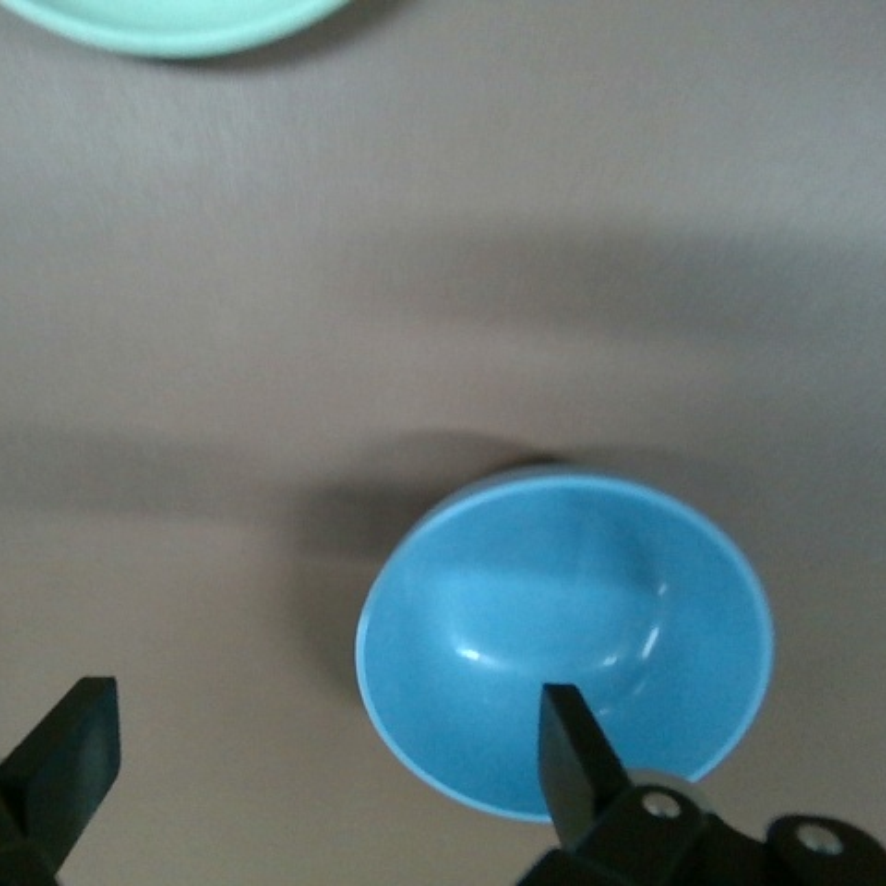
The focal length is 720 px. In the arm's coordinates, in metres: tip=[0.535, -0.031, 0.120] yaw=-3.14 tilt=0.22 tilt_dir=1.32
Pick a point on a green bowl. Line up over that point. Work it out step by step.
Green bowl: pixel (167, 28)
Going straight down, the gripper lands at: (365, 513)
Error right in the image ≈ -0.057 m
Error up in the image ≈ 0.169 m
Image right, in the arm's axes = (cos(yaw), sin(yaw)) = (cos(-3.14), sin(-3.14)) = (-1.000, -0.002)
Image up, in the arm's axes = (-sin(yaw), cos(yaw)) = (0.002, -1.000)
Move = error right · image right + error up · image up = -0.057 · (-1.000, -0.002) + 0.169 · (0.002, -1.000) = (0.057, -0.169) m
Goal = tip + move = (0.535, -0.031) + (0.057, -0.169) = (0.592, -0.200) m
Length of the move = √(0.057² + (-0.169)²) = 0.178 m
Already lined up (within 0.02 m)? 0.178 ≥ 0.02, so no
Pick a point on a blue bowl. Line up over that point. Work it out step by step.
Blue bowl: pixel (543, 576)
Going straight down, the gripper lands at: (365, 513)
Error right in the image ≈ 0.071 m
Error up in the image ≈ -0.025 m
Image right, in the arm's axes = (cos(yaw), sin(yaw)) = (cos(-3.14), sin(-3.14)) = (-1.000, -0.002)
Image up, in the arm's axes = (-sin(yaw), cos(yaw)) = (0.002, -1.000)
Move = error right · image right + error up · image up = 0.071 · (-1.000, -0.002) + (-0.025) · (0.002, -1.000) = (-0.071, 0.025) m
Goal = tip + move = (0.535, -0.031) + (-0.071, 0.025) = (0.464, -0.006) m
Length of the move = √((-0.071)² + 0.025²) = 0.075 m
Already lined up (within 0.02 m)? 0.075 ≥ 0.02, so no
